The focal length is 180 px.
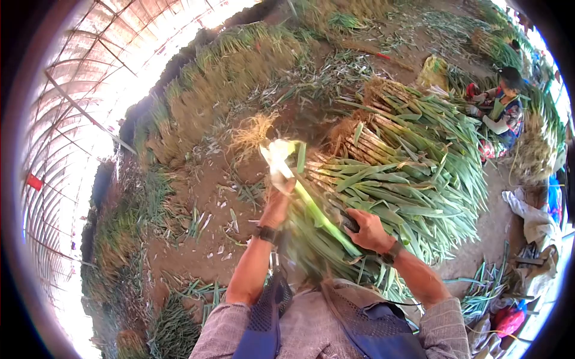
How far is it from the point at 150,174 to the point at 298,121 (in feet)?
7.829

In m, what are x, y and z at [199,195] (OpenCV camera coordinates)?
(-1.250, 0.155, 2.026)

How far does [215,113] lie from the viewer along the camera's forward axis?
231.0 cm

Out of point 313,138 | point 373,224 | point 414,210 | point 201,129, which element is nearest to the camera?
point 373,224

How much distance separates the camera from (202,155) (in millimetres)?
2270

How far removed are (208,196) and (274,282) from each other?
1.869m

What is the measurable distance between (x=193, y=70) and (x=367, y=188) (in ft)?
8.898

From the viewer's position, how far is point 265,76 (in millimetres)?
2291

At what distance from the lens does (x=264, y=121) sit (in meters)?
0.412

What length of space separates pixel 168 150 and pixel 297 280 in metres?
2.382

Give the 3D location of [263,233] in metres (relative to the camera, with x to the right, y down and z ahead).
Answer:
(-0.090, 0.124, 0.432)

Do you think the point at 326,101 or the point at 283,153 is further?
the point at 326,101

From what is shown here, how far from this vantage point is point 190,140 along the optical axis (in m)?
2.268

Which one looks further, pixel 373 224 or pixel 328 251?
pixel 328 251

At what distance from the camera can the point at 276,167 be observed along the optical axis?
452 millimetres

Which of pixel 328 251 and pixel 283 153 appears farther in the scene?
pixel 328 251

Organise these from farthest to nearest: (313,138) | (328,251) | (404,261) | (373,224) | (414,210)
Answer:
(313,138) → (328,251) → (414,210) → (373,224) → (404,261)

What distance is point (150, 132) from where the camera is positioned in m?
2.033

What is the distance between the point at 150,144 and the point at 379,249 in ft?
9.917

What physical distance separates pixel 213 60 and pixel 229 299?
278.2cm

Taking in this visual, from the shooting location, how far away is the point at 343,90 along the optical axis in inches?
73.36

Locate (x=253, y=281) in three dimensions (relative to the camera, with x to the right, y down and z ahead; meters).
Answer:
(-0.106, 0.225, 0.366)

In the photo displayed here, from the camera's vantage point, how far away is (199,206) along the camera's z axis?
6.546 feet
